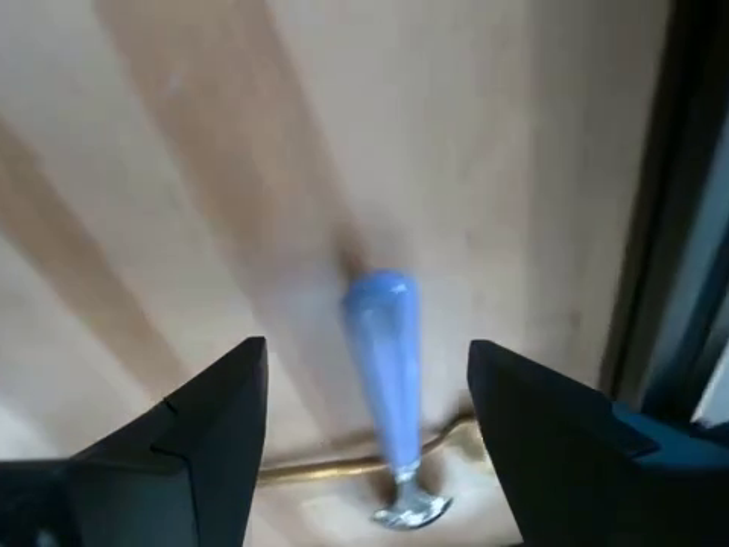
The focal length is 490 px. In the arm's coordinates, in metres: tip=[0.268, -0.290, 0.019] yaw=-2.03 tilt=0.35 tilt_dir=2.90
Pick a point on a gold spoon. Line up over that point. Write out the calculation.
Gold spoon: pixel (318, 470)
Spot straight below the gripper: (368, 286)
Error right in the picture ≈ -0.015 m
Error up in the picture ≈ -0.108 m
Picture right, in the arm's axes = (cos(yaw), sin(yaw)) = (cos(-2.03), sin(-2.03)) = (-0.443, -0.896)
Picture up, in the arm's axes = (-sin(yaw), cos(yaw)) = (0.896, -0.443)
Move = error right × picture right + error up × picture up = -0.015 × (-0.443, -0.896) + (-0.108) × (0.896, -0.443) = (-0.090, 0.061) m
Target = tip + move = (0.268, -0.290) + (-0.090, 0.061) = (0.178, -0.229) m
Distance to move = √((-0.090)² + 0.061²) = 0.109 m
Lined up already (within 0.02 m)? 0.109 ≥ 0.02, so no
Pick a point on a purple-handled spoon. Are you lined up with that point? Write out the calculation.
Purple-handled spoon: pixel (381, 357)
Spot straight below the gripper: (368, 286)
Error right in the picture ≈ 0.005 m
Error up in the picture ≈ -0.026 m
Picture right, in the arm's axes = (cos(yaw), sin(yaw)) = (cos(-2.03), sin(-2.03)) = (-0.443, -0.896)
Picture up, in the arm's axes = (-sin(yaw), cos(yaw)) = (0.896, -0.443)
Move = error right × picture right + error up × picture up = 0.005 × (-0.443, -0.896) + (-0.026) × (0.896, -0.443) = (-0.026, 0.007) m
Target = tip + move = (0.268, -0.290) + (-0.026, 0.007) = (0.242, -0.283) m
Distance to move = √((-0.026)² + 0.007²) = 0.027 m
Lined up (within 0.02 m)? 0.027 ≥ 0.02, so no
